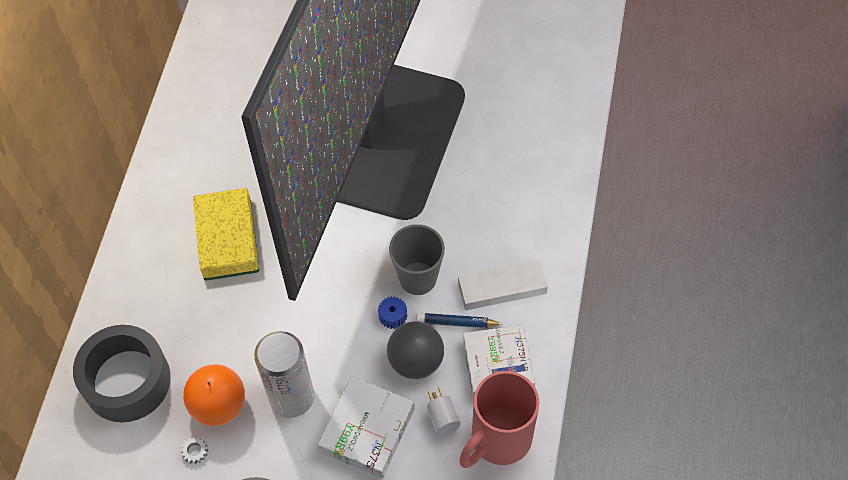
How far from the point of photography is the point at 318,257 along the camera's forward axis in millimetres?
1512

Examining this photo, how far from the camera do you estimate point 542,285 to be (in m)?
1.47

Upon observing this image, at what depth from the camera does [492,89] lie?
1.63m

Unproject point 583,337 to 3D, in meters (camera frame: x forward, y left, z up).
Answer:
(2.154, -0.281, -0.172)

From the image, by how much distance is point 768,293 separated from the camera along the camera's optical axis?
2190 millimetres

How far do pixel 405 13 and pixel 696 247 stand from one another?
94.3 cm

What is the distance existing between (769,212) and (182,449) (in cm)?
130.1

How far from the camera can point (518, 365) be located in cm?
141.1

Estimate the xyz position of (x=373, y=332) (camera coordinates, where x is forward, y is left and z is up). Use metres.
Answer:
(1.463, 0.060, -0.111)

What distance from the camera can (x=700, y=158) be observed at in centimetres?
232.5

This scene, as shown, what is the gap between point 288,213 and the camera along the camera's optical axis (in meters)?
1.24

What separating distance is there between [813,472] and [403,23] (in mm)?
1075

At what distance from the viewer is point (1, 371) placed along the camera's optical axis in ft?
5.70

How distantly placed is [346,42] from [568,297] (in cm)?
42.8

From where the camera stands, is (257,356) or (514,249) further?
(514,249)

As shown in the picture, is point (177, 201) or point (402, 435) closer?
point (402, 435)

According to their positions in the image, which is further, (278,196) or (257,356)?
(257,356)
